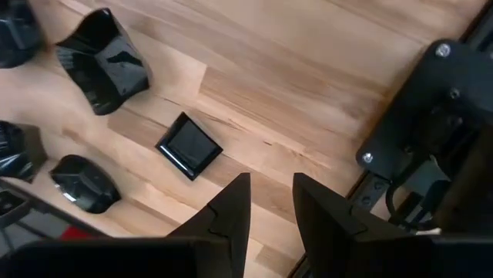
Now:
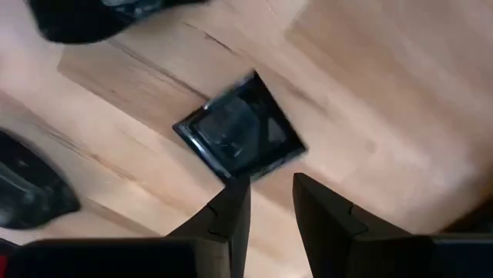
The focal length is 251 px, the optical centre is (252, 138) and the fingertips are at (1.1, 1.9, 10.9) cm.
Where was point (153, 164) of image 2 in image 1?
[155, 171]
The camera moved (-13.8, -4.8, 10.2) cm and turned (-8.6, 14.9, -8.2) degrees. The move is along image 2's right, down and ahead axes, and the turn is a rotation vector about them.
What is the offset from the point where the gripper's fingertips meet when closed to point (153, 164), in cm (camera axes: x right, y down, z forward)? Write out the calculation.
Match in image 1: (155, 171)
Lens distortion: small
With the camera's turn undone = (155, 171) rotated by (8.6, -14.9, 8.2) degrees = (69, 114)
Shift in x = 69 - 153 = -84 px
Pixels from centre = 69 - 252 = -183 px
Depth = (focal length · move right - pixels from centre · move ahead) / shift = (251 · (-13.8) - (-183) · 10.2) / (-84) = (-3463.8 - (-1866.6)) / (-84) = -1597.2 / (-84) = 19.0 cm
Right of the camera = (x - centre x) · depth / focal length = (153 - 252) · 19.0 / 251 = -7.5 cm
Down from the camera = (y - centre y) · depth / focal length = (164 - 138) · 19.0 / 251 = 2.0 cm
Offset = (right, down, depth) - fingertips = (-7.5, 2.0, 19.0) - (1.1, 1.9, 10.9) = (-8.6, 0.1, 8.1) cm
Between the fingers? no
